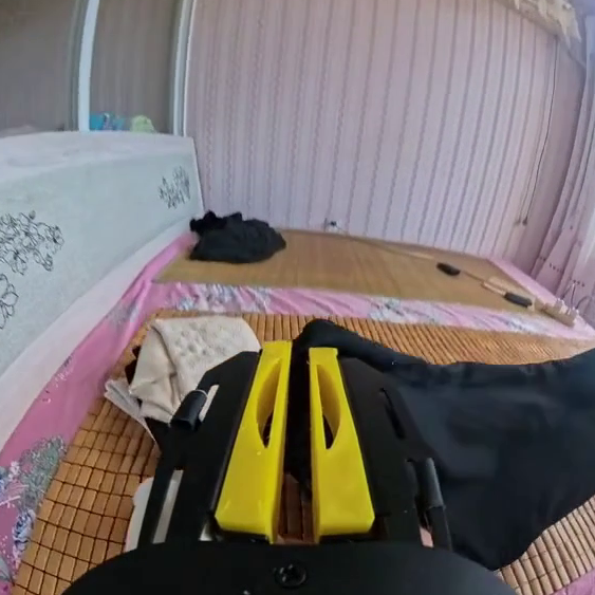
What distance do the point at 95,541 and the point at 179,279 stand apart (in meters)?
0.93

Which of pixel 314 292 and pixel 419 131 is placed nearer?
pixel 314 292

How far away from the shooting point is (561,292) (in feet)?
5.93

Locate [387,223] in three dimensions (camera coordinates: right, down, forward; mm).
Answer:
(597, -506, 1934)

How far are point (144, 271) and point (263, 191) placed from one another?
3.319ft

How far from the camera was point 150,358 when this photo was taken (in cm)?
52.5

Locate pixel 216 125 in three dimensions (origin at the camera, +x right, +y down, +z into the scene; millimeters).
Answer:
(-494, -1070, 1655)

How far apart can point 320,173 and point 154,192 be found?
1.02m

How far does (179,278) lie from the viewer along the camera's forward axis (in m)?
1.10

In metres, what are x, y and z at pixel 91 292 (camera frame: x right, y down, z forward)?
(-0.607, -0.034, 0.763)

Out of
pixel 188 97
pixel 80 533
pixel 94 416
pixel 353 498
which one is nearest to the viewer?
pixel 353 498

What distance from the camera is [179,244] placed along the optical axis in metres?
1.41

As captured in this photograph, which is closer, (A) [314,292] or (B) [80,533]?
(B) [80,533]

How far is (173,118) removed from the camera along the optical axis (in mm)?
1599

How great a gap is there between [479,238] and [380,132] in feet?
3.45

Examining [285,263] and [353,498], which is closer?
[353,498]

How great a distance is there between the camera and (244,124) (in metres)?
1.66

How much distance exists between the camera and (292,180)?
1.81 m

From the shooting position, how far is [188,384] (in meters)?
0.47

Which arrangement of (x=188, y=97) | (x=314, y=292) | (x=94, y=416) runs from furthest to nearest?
(x=188, y=97), (x=314, y=292), (x=94, y=416)

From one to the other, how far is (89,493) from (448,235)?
2.30 metres

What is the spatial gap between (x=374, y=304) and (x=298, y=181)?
1.09 m

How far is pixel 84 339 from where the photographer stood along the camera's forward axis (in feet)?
2.33
